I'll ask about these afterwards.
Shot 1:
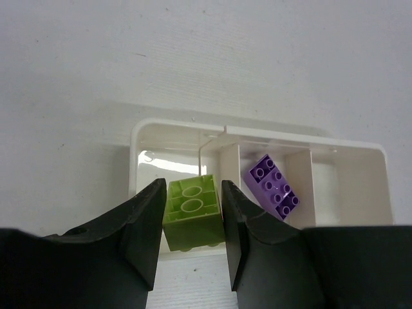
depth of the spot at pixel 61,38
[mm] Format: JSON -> {"result_mm": 222}
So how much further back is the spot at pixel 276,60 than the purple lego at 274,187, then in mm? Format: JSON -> {"result_mm": 63}
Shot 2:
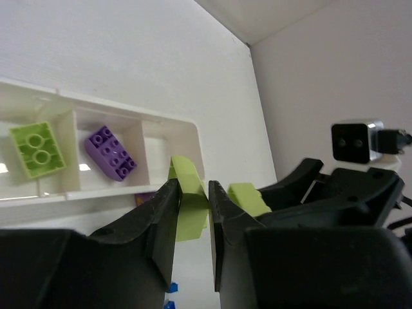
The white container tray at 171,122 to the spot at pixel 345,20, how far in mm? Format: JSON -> {"result_mm": 644}
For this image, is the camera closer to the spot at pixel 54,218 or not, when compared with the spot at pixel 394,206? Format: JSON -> {"result": false}
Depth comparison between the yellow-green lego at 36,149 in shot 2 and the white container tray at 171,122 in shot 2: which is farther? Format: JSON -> {"result": "white container tray"}
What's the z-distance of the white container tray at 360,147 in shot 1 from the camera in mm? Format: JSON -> {"result_mm": 262}
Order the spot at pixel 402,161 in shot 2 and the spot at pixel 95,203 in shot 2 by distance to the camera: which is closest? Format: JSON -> {"result": "spot at pixel 95,203 in shot 2"}
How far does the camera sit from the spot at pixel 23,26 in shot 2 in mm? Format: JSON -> {"result_mm": 269}
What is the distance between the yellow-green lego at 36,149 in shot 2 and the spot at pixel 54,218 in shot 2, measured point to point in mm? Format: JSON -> {"result_mm": 73}
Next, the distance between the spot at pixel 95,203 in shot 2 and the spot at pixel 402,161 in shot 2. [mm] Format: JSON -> {"result_mm": 688}
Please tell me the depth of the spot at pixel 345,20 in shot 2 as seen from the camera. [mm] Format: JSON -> {"result_mm": 688}
